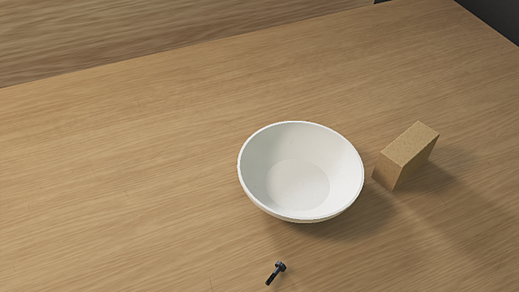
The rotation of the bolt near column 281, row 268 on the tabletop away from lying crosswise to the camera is 53 deg.
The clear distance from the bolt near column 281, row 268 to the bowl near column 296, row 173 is 0.04 m.
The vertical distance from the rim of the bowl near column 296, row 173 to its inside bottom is 0.04 m.
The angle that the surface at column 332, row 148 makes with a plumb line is 40 deg.
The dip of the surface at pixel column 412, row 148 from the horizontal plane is 0 deg.
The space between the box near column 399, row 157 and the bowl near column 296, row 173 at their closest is 0.02 m.
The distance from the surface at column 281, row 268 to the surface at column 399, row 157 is 0.19 m.
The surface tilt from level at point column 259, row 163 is 35 deg.
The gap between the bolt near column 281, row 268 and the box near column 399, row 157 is 0.17 m.
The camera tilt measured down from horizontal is 48 deg.
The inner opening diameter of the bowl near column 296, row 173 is 0.14 m.
